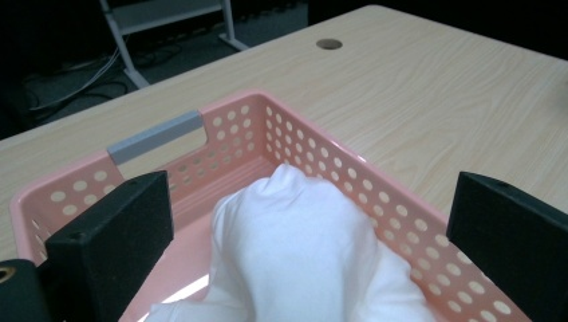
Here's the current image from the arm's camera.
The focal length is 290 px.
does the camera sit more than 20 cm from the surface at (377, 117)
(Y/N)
Y
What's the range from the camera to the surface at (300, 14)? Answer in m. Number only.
2.594
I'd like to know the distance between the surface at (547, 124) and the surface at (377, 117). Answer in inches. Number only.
8.6
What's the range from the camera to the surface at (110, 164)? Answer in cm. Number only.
22.4
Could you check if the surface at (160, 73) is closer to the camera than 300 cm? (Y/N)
Y
